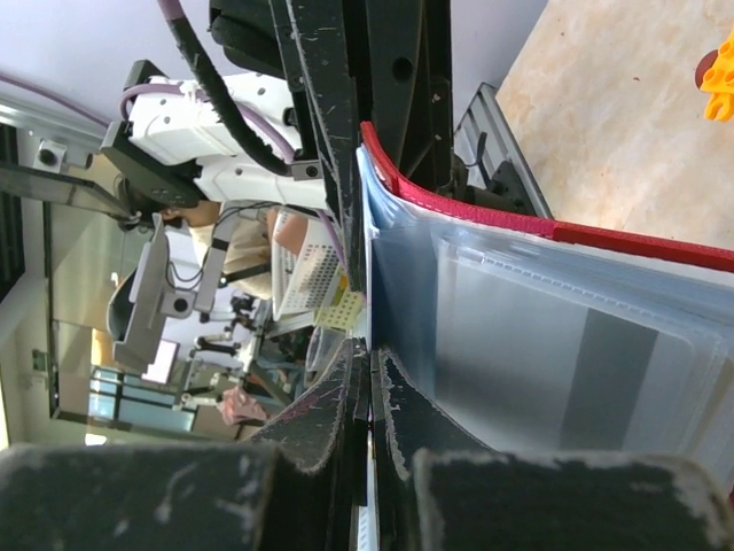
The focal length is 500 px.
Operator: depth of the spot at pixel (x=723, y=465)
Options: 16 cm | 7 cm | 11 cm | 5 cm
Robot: 11 cm
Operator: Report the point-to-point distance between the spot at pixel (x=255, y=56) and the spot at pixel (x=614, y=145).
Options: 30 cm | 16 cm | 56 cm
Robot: 30 cm
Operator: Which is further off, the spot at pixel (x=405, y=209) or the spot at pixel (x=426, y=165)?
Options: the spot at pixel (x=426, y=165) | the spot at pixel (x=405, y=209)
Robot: the spot at pixel (x=426, y=165)
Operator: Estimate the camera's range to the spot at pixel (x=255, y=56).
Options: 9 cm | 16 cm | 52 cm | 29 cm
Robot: 29 cm
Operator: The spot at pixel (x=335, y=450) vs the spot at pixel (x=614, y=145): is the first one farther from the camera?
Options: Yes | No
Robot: No
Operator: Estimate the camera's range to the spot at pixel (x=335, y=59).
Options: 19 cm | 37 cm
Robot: 19 cm
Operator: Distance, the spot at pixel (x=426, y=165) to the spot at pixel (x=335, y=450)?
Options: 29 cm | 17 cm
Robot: 17 cm
